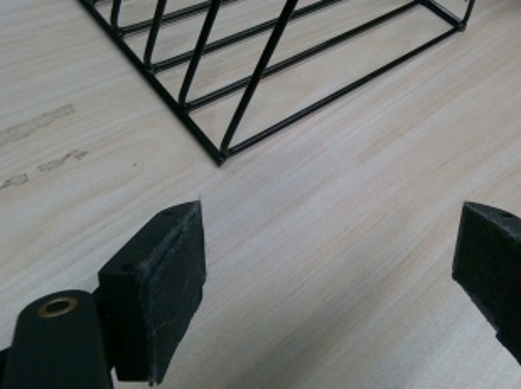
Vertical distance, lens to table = 137 millimetres
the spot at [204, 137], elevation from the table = 0 millimetres
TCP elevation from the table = 37 millimetres
